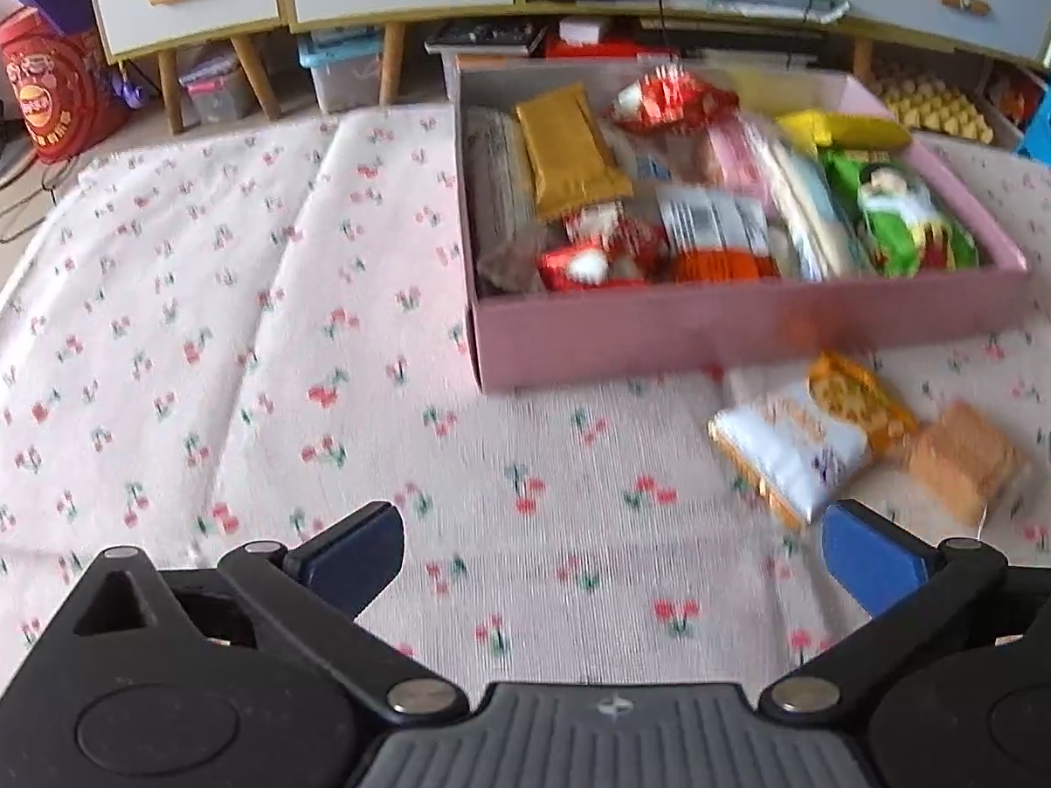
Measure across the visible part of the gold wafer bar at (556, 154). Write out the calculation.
Physical size: about 3.6 cm
Edges: (529, 164), (604, 139)
Apparent size = sqrt((604 - 529)^2 + (164 - 139)^2) = 79 px
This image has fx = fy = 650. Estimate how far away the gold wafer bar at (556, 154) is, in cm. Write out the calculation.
Distance from the camera = focal length * physical size / apparent size = 650 * 3.6 / 79 = 29.6 cm
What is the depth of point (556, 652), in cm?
17.7
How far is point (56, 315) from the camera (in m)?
0.248
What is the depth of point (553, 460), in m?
0.222
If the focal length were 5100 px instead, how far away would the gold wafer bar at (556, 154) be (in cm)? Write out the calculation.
Distance from the camera = focal length * physical size / apparent size = 5100 * 3.6 / 79 = 232.4 cm
